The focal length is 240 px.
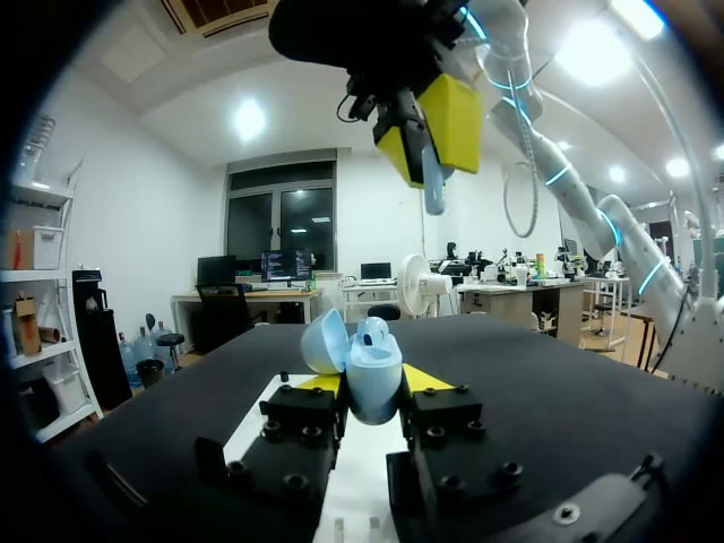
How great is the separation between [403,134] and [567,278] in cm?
194.2

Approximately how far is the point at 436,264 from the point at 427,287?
0.614 m

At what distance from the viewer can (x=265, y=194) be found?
273.7 centimetres

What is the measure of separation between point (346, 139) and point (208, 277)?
2.194 metres

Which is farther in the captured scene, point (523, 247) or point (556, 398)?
point (523, 247)

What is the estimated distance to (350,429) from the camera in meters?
0.177

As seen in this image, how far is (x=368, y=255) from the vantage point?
2.663 m

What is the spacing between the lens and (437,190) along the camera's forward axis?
0.082 metres

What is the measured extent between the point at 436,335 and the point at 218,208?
321.0 cm

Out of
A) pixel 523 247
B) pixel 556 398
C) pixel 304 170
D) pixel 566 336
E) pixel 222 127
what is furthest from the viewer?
pixel 304 170

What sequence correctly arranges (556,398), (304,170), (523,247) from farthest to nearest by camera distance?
(304,170) → (523,247) → (556,398)

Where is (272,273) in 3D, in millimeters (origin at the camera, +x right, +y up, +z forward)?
(-1027, 34, 2284)

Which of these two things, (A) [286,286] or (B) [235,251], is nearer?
(A) [286,286]

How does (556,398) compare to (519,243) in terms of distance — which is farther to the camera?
(519,243)

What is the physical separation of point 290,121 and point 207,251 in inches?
71.01

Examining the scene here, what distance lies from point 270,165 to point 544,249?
146.22 inches

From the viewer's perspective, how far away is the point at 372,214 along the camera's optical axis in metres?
2.669

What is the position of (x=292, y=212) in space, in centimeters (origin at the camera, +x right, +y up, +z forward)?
(-98.9, 79.5, 275.1)

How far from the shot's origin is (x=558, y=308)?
4.370 feet

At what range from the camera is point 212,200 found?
2464 mm

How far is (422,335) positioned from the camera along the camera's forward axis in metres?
0.497

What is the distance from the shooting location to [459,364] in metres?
0.318

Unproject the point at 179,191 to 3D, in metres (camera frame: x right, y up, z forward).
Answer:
(-2.163, 0.949, 1.881)
